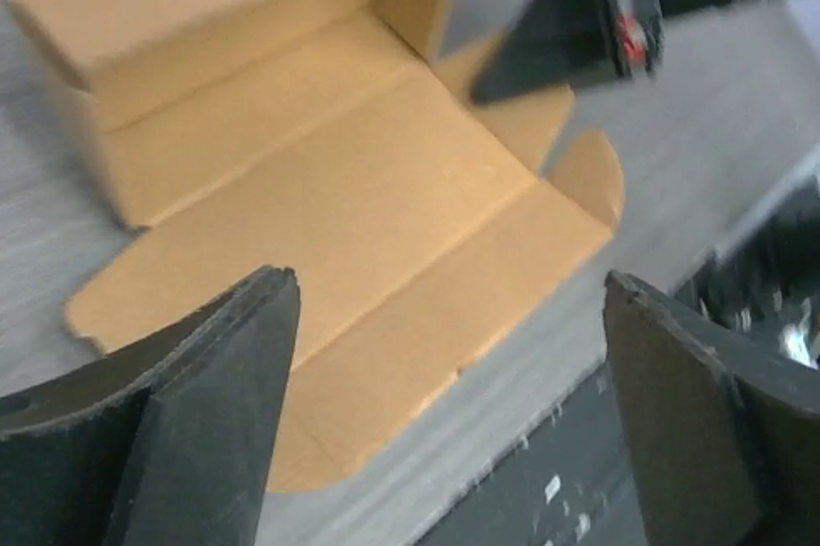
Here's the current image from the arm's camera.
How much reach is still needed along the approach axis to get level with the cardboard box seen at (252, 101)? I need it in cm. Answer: 16.5 cm from the fingertips.
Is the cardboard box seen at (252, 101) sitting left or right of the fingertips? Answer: Left, I think.
